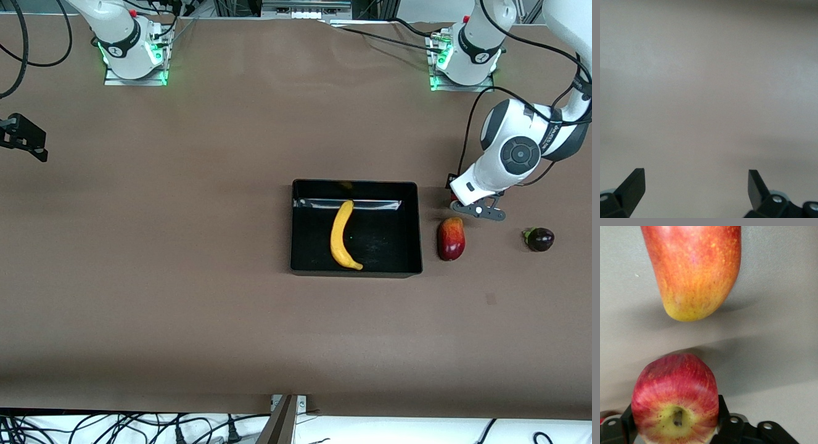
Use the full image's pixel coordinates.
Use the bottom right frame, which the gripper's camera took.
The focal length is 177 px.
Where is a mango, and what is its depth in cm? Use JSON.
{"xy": [693, 268], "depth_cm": 10.1}
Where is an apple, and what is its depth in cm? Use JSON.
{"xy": [676, 405], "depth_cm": 12.0}
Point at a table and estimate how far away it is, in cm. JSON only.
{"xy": [789, 316], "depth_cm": 16.0}
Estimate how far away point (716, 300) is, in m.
0.118
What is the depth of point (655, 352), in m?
0.177
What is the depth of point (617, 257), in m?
0.149
